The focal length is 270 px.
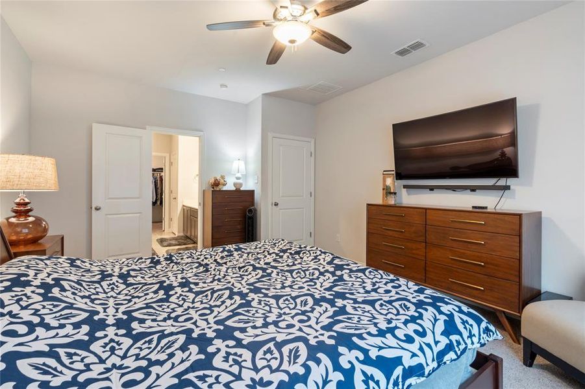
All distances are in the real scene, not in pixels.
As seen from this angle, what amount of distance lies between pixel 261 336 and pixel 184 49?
3068 mm

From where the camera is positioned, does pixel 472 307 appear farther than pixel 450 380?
Yes

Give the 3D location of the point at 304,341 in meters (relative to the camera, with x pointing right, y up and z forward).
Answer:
(0.04, -0.48, 0.89)

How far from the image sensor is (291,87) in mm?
3979

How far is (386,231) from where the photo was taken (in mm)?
3098

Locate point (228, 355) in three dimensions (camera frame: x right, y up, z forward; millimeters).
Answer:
(-192, -488, 818)

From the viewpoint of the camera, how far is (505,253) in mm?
2146

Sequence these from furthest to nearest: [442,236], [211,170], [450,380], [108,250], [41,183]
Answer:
1. [211,170]
2. [108,250]
3. [442,236]
4. [41,183]
5. [450,380]

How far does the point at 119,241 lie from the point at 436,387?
3.98 metres

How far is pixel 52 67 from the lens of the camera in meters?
3.35

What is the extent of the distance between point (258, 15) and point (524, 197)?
2.87 metres

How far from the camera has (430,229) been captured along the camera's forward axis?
266 cm

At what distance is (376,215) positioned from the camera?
3219 millimetres

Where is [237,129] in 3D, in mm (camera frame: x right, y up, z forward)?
(-961, 1125, 4715)

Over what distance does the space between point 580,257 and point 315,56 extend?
3.01 m

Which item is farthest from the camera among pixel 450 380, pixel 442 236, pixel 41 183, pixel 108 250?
pixel 108 250

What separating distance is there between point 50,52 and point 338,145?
381 cm

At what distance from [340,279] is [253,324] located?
25.8 inches

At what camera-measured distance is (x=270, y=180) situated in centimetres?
441

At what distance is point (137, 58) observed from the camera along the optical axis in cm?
312

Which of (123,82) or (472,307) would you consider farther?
(123,82)

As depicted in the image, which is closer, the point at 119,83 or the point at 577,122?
the point at 577,122

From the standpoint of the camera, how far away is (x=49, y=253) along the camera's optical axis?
2.22m
